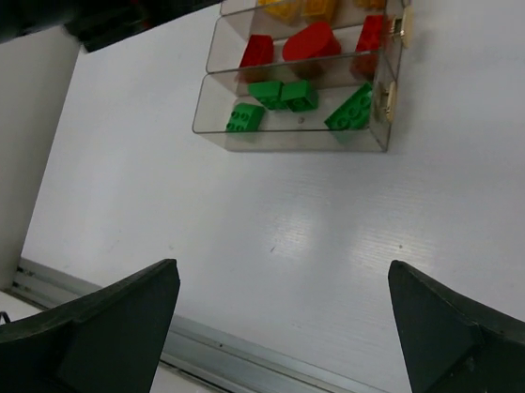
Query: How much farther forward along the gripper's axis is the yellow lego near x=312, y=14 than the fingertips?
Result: 39.1 centimetres
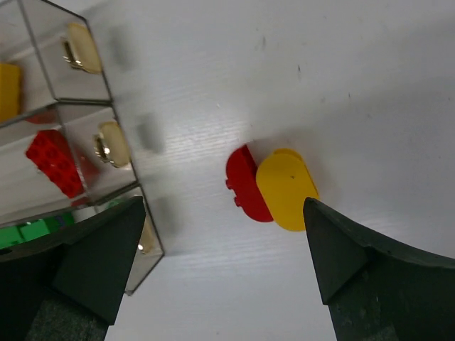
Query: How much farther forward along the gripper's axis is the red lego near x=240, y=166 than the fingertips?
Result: 5.9 centimetres
